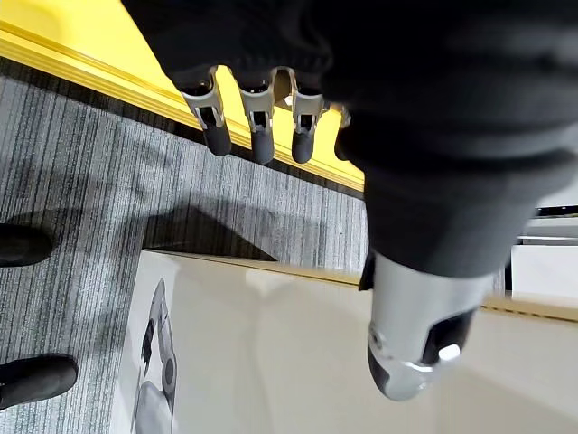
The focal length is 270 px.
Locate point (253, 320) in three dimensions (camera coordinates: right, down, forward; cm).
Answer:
(-3.6, 7.9, 22.1)

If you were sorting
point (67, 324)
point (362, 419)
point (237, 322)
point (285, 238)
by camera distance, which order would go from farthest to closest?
point (285, 238), point (67, 324), point (237, 322), point (362, 419)

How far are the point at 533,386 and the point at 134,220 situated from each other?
606 millimetres

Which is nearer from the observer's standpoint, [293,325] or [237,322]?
[293,325]

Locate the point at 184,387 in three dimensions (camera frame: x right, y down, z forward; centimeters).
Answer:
(-12.3, 17.8, 29.4)

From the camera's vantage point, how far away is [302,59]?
0.06m

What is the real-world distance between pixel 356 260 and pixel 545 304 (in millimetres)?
900

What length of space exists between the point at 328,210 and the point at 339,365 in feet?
2.49

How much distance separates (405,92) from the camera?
0.144 feet

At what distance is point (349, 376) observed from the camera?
0.15 meters

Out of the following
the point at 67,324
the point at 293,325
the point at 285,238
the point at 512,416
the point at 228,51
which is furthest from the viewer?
the point at 285,238

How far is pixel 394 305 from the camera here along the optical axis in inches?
2.71

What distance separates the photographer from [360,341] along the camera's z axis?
14.5 centimetres

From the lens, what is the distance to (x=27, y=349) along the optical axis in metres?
0.43

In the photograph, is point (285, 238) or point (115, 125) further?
point (285, 238)

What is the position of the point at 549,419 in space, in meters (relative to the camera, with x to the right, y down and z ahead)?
(0.084, 0.065, 0.088)

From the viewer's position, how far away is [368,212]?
6.3 centimetres

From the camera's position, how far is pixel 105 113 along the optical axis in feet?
1.70

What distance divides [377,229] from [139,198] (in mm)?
591

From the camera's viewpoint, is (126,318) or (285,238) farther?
(285,238)

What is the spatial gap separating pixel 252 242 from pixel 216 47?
651 mm

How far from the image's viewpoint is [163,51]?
76mm
